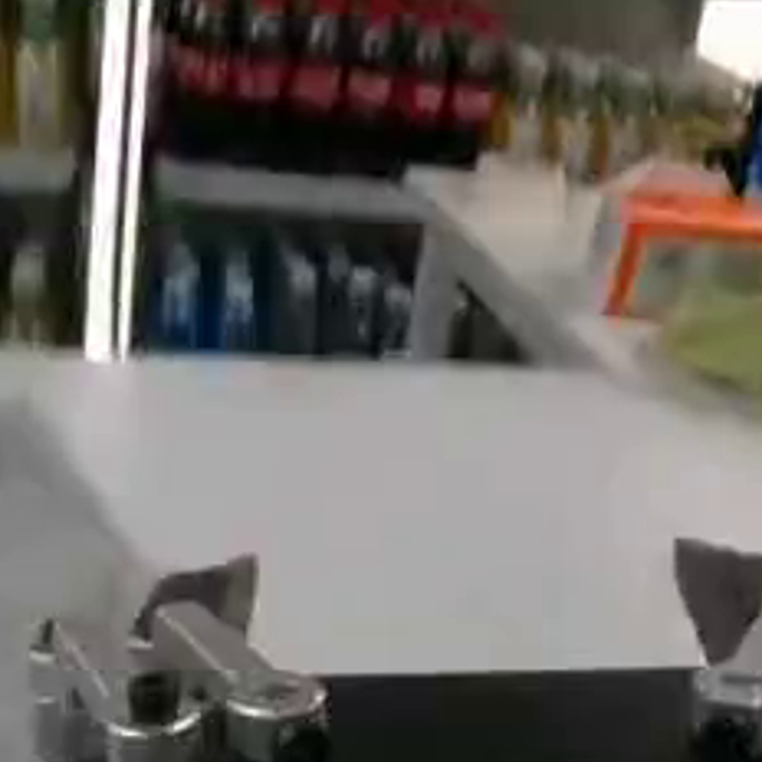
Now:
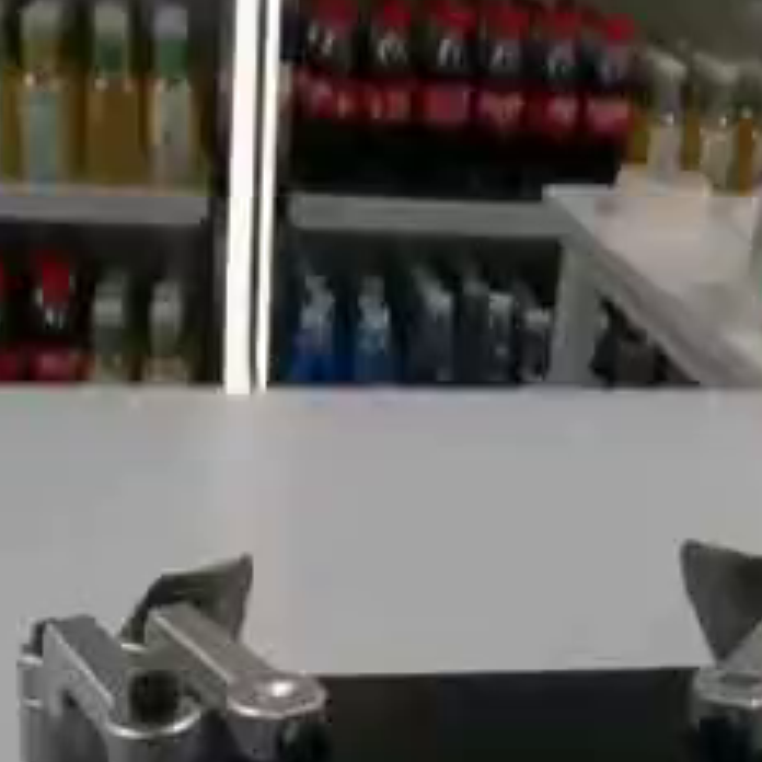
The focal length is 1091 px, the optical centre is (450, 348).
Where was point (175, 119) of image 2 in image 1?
[42, 83]
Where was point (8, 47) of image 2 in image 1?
out of view
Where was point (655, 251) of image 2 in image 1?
[508, 238]
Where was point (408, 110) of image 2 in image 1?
[278, 87]
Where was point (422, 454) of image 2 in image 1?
[271, 421]
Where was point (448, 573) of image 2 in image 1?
[289, 528]
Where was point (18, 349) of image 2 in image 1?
out of view
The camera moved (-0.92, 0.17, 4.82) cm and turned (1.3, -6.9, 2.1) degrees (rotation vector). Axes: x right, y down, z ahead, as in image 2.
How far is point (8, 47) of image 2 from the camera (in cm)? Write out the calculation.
Match in image 1: out of view, so can't triangulate
Depth by eye ≈ 125.0 cm
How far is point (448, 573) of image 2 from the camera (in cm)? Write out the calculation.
Match in image 1: (289, 528)
Lens distortion: small
Corrected for the turn = (289, 528) rotated by (-1.3, 6.9, -2.1) degrees = (428, 555)
Shift in x = 428 - 448 = -20 px
Pixels from centre = 428 - 450 = -22 px
Depth = (focal length × move right - pixels from centre × move ahead) / shift = (1091 × (-0.92) - (-22) × 4.82) / (-20) = (-1003.72 - (-106.04)) / (-20) = -897.68 / (-20) = 44.9 cm
